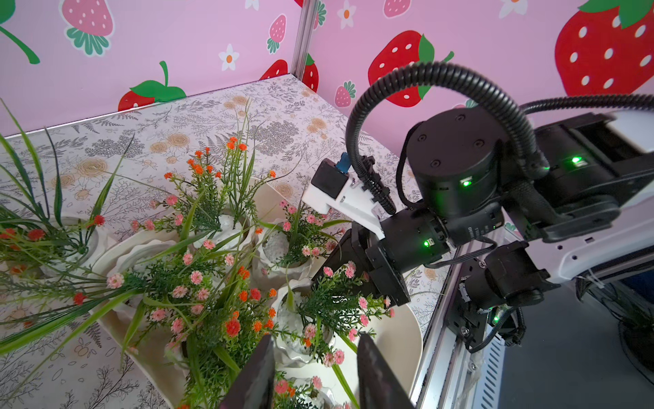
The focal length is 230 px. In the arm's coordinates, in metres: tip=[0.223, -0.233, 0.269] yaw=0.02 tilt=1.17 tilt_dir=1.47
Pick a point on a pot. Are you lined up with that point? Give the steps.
Pot: pixel (289, 358)
Where the gripper would land, going straight down: (266, 388)
Offset right in the image ~ 0.010 m
Offset up in the image ~ 0.014 m
Image right, in the arm's axes = (cos(yaw), sin(yaw)) = (cos(0.02), sin(0.02)) = (1.000, 0.020)
Image up, in the arm's axes = (-sin(yaw), cos(yaw)) = (-0.020, 1.000)
Move = offset right * image right + offset up * image up = 0.010 * (1.000, 0.020) + 0.014 * (-0.020, 1.000) = (0.010, 0.014) m
New position = tip + move = (0.223, -0.233) + (0.010, 0.014) = (0.233, -0.219) m
Distance to move = sqrt(0.010**2 + 0.014**2) = 0.017 m
Lined up (within 0.02 m)? 0.017 < 0.02, so yes
